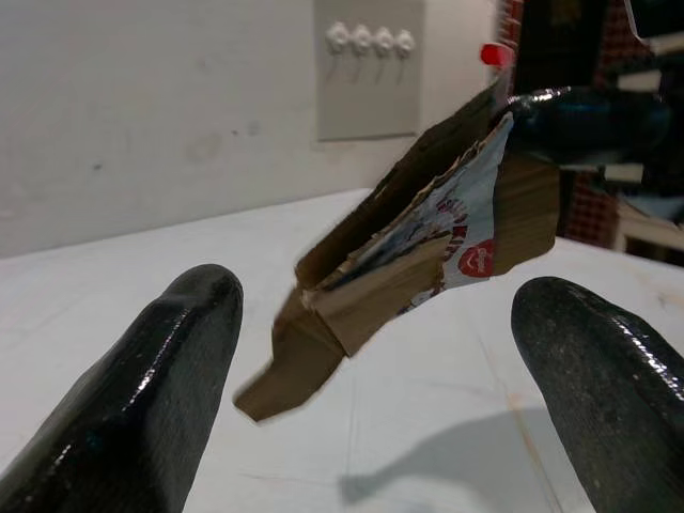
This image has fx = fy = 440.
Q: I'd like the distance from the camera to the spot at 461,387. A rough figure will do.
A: 0.31 m
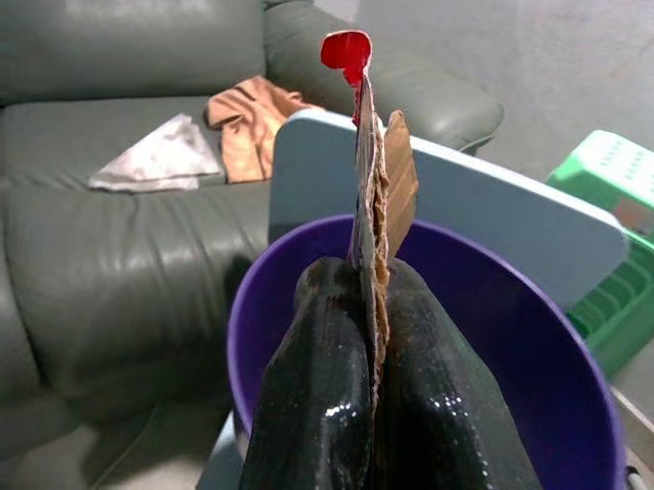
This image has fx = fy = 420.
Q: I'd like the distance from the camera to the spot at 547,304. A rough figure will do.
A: 0.37 m
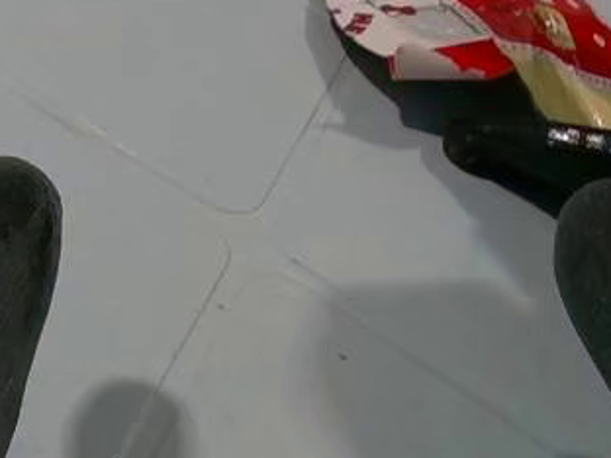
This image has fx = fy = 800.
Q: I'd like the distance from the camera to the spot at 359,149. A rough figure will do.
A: 0.21 m
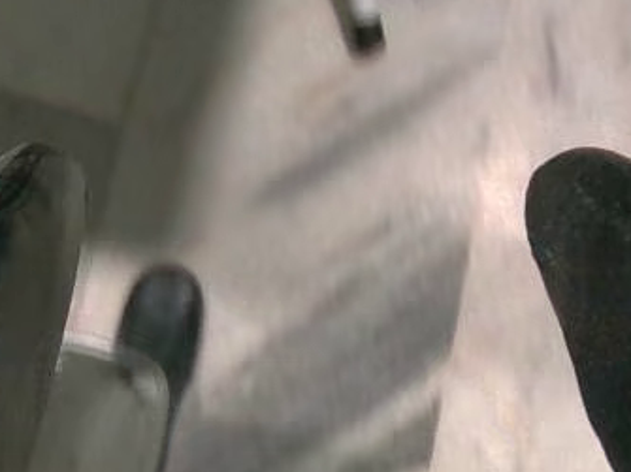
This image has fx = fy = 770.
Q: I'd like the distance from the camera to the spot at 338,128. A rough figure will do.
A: 0.67 m
